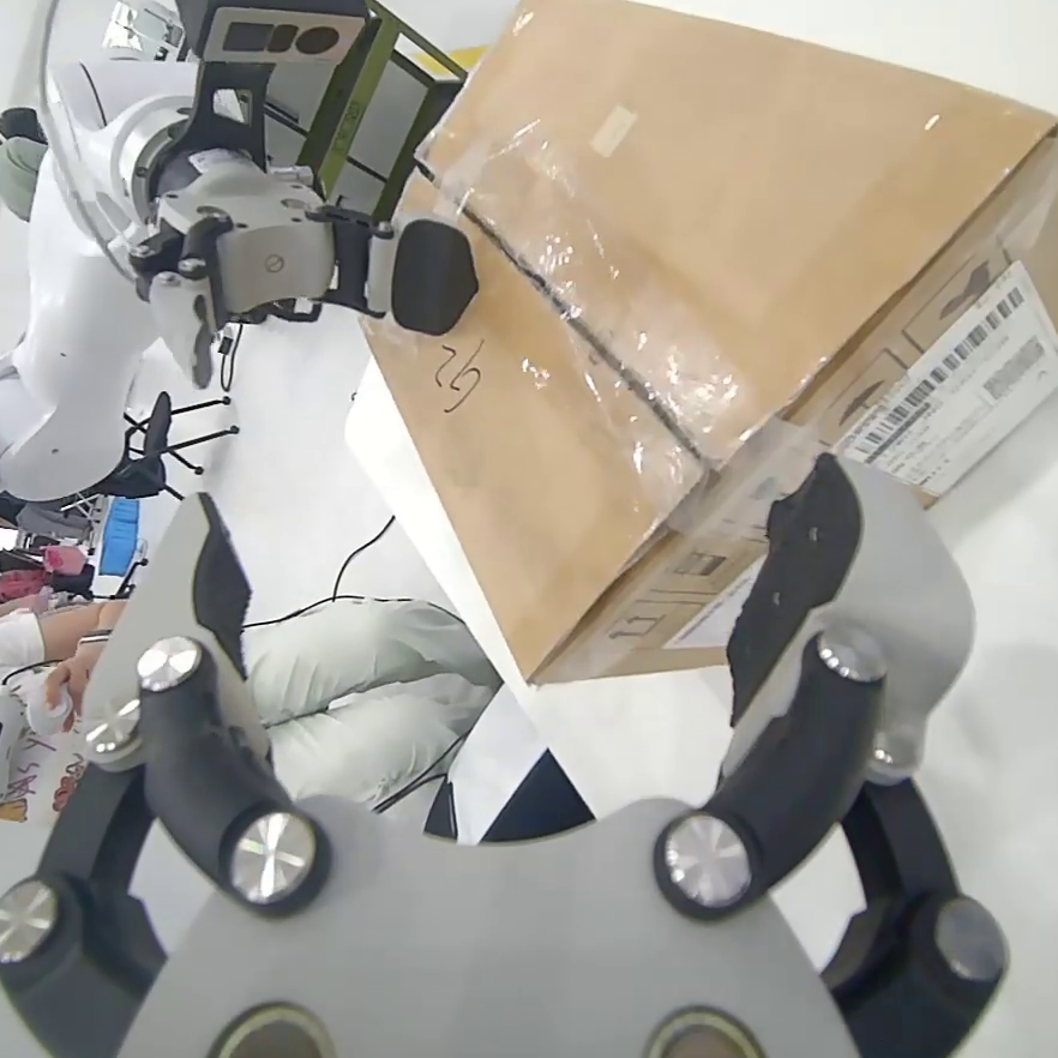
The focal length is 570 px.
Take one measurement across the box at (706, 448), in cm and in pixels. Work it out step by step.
Real size ≈ 25.0 cm
Edges: (649, 670), (811, 44)
Apparent size = sqrt((811 - 649)^2 + (670 - 44)^2) = 647 px
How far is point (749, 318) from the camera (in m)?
0.177
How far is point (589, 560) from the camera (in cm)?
21.1
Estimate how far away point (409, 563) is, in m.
1.681
